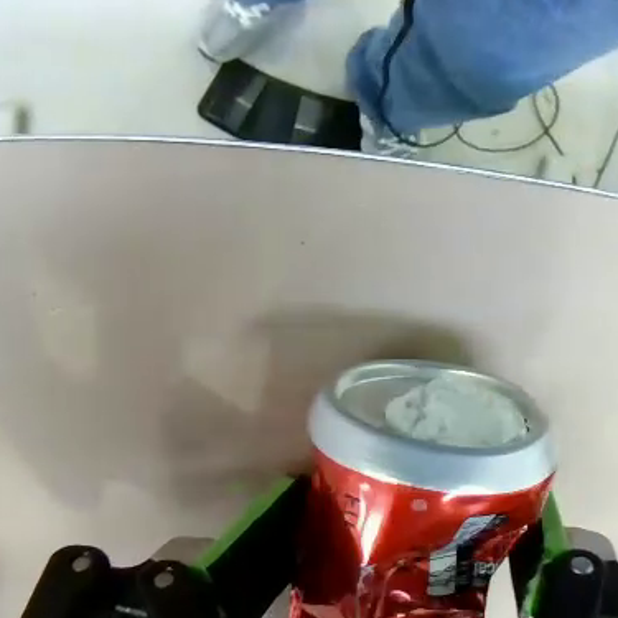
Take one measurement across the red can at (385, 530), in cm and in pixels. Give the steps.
Actual span ≈ 4.2 cm
Endpoints: (304, 521), (511, 545)
Apparent span = √((511 - 304)² + (545 - 521)²) = 208 px
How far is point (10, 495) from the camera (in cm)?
12.6
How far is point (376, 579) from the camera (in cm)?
10.3
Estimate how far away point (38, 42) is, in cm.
74.8
